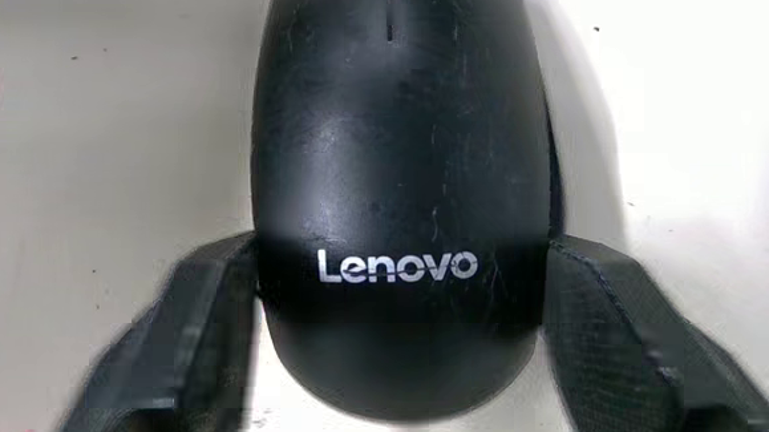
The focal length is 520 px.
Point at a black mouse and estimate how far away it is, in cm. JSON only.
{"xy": [401, 150], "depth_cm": 8.5}
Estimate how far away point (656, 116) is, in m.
0.12
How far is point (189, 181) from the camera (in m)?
0.13
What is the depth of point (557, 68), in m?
0.13
